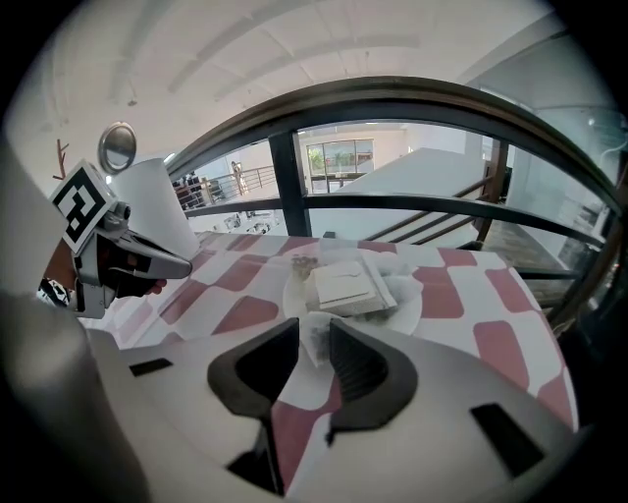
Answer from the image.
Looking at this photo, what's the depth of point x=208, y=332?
137 mm

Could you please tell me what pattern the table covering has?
Red and white checks

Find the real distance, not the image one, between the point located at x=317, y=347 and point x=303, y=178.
338 mm

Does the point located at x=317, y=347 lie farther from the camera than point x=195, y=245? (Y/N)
N

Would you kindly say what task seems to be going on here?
Handling the items on a plate with two grippers

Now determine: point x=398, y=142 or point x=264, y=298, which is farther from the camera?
point x=398, y=142

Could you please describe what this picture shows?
A wide-angle view past a gripper's dark jaws shows a pale, squarish item and some clear wrapping on a white plate, with a second gripper bearing a black-and-white marker on the left and a railing behind.

